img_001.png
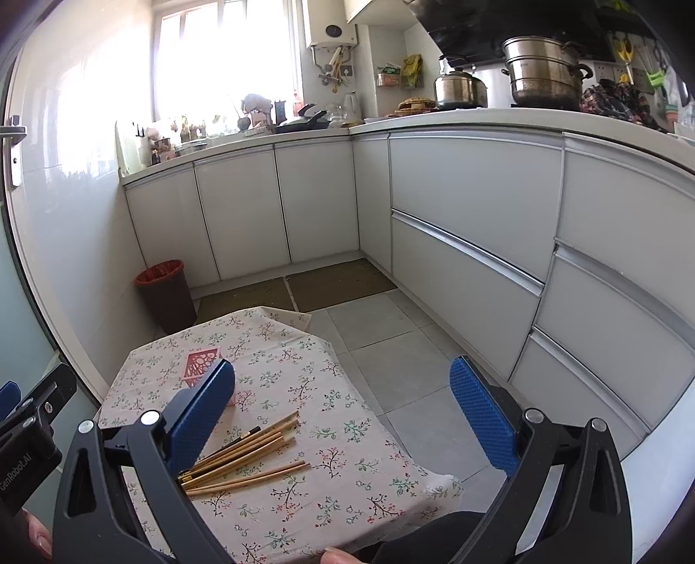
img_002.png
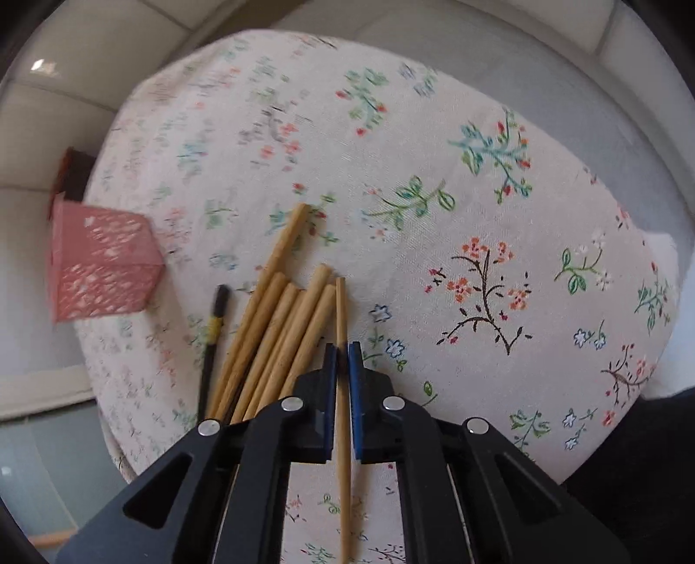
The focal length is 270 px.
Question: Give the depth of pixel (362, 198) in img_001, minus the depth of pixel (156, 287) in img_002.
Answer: 1.14 m

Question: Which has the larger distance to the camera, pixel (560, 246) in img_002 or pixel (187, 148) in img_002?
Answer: pixel (187, 148) in img_002

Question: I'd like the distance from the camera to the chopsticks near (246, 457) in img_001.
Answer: ~0.36 m

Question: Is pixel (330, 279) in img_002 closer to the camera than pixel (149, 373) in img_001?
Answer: yes

